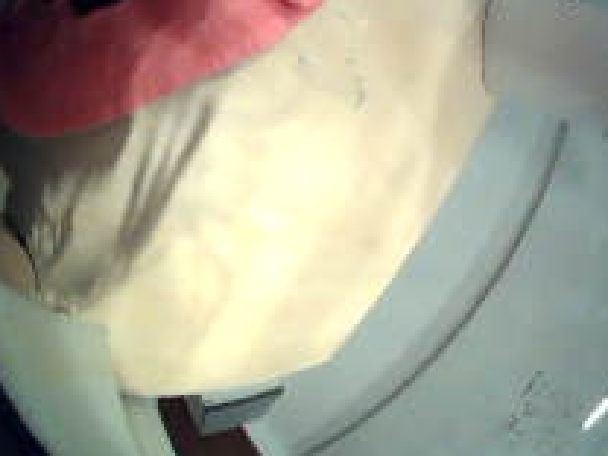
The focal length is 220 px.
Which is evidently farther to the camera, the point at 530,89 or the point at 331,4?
the point at 530,89

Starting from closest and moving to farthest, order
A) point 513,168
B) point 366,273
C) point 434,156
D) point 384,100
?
point 384,100
point 434,156
point 366,273
point 513,168

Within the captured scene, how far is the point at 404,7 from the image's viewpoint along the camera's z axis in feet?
0.31

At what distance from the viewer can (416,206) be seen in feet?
0.83

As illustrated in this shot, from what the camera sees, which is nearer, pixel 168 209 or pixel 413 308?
pixel 168 209

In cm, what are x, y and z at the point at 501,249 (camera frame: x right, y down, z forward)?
(61.3, 9.8, 52.6)

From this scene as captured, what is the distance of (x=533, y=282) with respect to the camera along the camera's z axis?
43.5 centimetres

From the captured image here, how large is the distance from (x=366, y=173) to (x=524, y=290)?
0.71 m

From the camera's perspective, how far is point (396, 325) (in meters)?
0.74

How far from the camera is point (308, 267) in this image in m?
0.20

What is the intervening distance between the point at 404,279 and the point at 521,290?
40.4 cm

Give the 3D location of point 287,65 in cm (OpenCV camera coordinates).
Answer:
(-1.2, -8.3, 9.5)

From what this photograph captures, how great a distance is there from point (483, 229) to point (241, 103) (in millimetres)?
781

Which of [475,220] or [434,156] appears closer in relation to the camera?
[434,156]

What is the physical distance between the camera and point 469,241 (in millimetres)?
603

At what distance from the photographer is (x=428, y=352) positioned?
25.46 inches

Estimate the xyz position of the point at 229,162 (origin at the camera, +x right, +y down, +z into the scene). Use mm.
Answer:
(-41, -34, 112)

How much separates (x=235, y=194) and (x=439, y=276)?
29.76 inches

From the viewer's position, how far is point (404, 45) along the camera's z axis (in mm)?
114

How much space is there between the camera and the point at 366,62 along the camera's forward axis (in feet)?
0.37

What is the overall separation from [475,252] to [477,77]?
59.9 cm

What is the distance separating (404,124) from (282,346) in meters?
0.28

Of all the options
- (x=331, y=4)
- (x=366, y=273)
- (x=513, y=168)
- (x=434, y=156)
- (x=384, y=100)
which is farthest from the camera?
(x=513, y=168)
